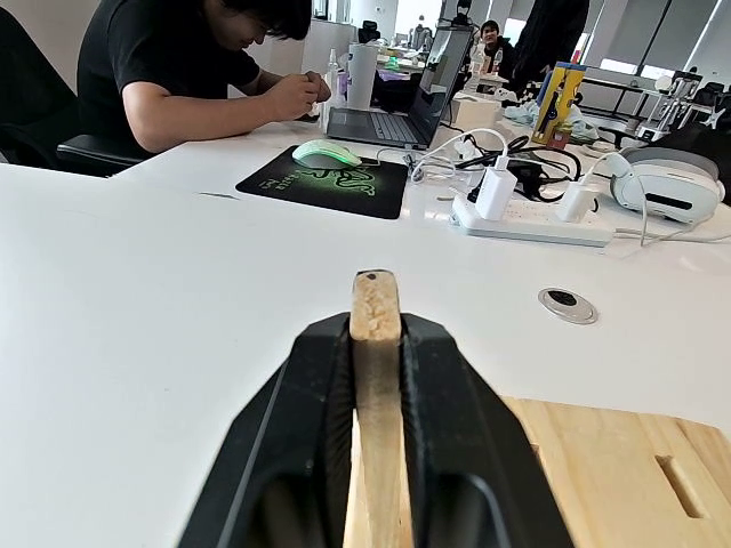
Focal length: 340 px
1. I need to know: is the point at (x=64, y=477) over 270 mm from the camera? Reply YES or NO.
NO
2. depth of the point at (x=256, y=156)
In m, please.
0.629
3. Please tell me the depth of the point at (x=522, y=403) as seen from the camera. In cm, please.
22.5
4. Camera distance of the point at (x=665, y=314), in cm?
38.0
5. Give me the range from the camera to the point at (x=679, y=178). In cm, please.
58.0
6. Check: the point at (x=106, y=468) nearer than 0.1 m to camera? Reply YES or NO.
NO
